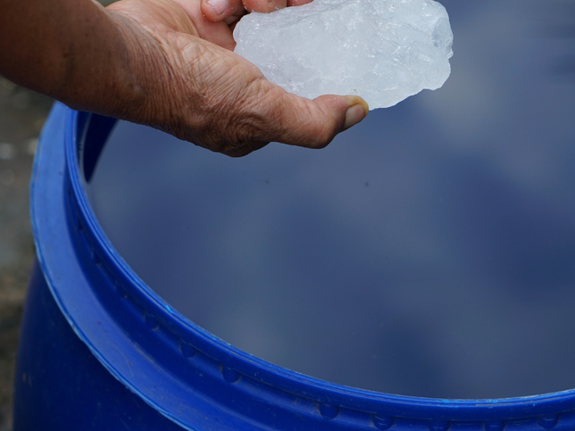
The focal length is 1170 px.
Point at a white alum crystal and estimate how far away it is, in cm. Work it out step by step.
Location: (354, 41)
Edge pixels: (236, 46), (452, 37)
Size in pixels = √((452 - 236)² + (46 - 37)²) = 216 px
Real size ≈ 12.0 cm
Distance = focal length × real size / size in pixels = 1170 × 12.0 / 216 = 65.0 cm
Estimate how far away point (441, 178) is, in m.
0.643
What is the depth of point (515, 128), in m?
0.672
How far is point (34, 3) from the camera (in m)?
0.521
